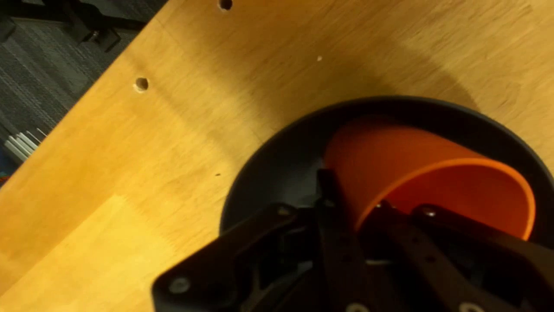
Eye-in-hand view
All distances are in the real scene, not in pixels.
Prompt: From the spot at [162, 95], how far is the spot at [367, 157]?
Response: 0.160 meters.

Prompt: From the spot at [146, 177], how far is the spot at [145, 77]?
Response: 0.081 meters.

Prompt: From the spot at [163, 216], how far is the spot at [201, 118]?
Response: 0.096 meters.

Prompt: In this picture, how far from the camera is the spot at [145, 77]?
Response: 0.231 meters.

